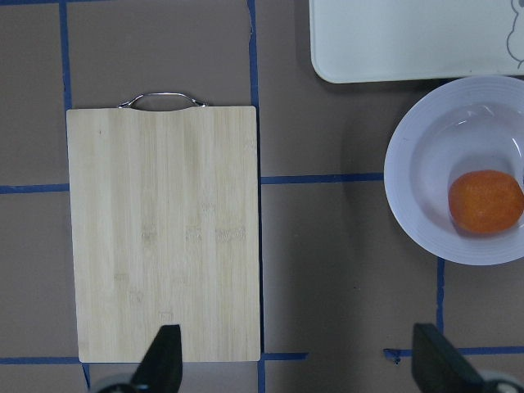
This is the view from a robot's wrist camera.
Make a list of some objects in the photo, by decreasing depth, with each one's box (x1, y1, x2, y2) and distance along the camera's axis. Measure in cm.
wooden cutting board: [67, 106, 260, 363], 49.1 cm
white tray: [309, 0, 524, 83], 48.1 cm
white bowl: [384, 76, 524, 265], 46.6 cm
orange fruit: [449, 170, 524, 233], 43.9 cm

